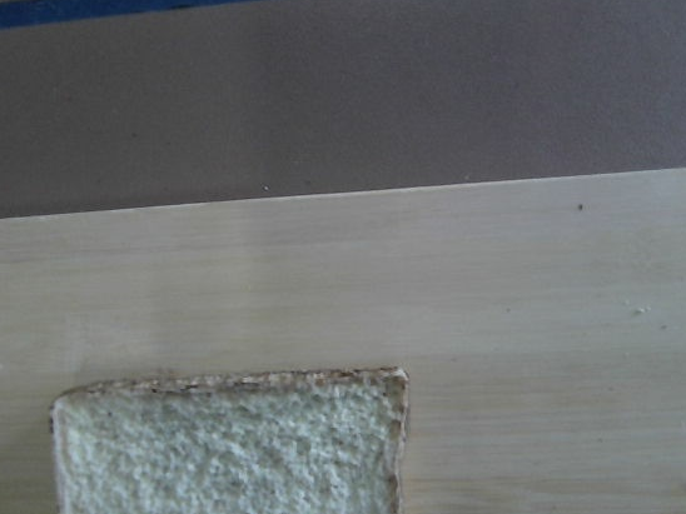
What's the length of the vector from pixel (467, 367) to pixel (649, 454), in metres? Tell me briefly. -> About 0.061 m, straight-line.
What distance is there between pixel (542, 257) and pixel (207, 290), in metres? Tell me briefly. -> Just about 0.110 m.
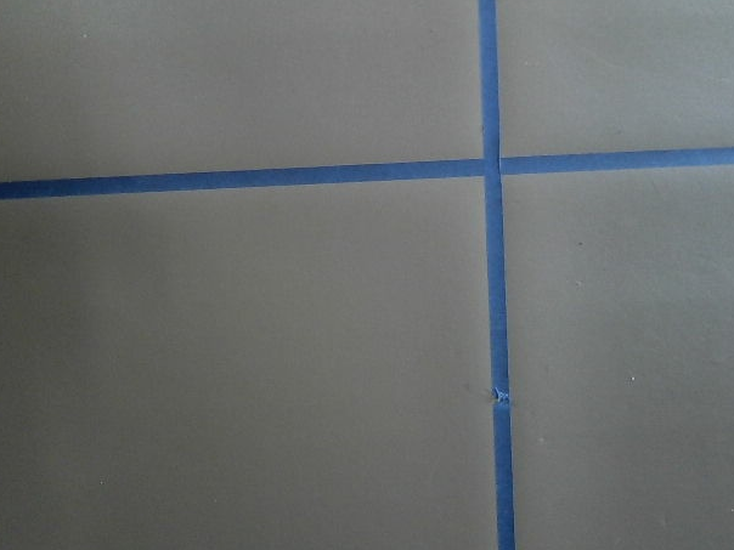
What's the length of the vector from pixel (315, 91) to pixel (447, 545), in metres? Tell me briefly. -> About 0.274 m, straight-line.
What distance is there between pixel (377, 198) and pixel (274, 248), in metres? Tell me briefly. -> Just about 0.066 m.
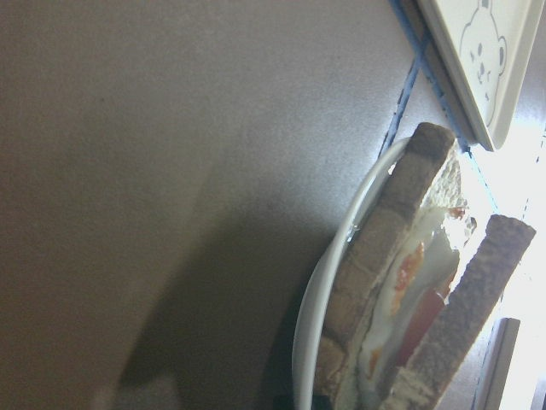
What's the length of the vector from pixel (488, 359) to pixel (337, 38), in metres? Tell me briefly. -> About 0.498 m, straight-line.
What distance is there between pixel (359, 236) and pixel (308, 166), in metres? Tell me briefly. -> Just about 0.043 m.
